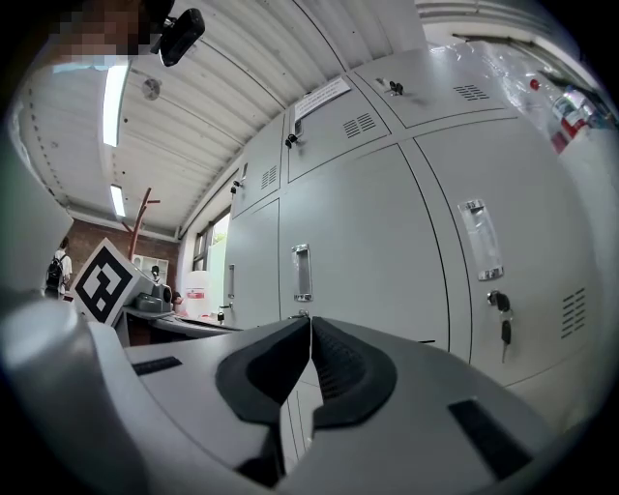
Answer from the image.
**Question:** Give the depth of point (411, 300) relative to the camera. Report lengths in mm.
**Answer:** approximately 166mm

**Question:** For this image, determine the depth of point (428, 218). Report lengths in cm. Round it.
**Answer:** approximately 17cm

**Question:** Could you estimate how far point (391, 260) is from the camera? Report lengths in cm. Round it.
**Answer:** approximately 19cm

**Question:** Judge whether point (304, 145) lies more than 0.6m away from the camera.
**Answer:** no

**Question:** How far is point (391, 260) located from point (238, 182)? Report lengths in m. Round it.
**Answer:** approximately 0.59m

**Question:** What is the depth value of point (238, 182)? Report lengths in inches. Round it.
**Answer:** approximately 20in

